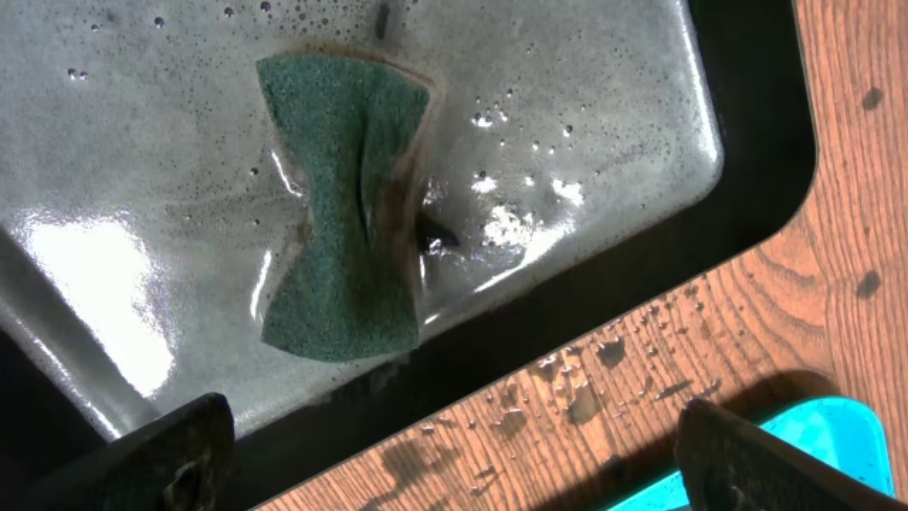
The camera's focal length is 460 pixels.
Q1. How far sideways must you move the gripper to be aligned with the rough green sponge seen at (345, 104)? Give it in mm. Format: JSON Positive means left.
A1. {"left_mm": 29}

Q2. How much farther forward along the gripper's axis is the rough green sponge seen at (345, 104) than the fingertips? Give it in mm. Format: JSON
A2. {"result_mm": 60}

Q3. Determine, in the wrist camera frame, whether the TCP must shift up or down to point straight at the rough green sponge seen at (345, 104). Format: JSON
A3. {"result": "up"}

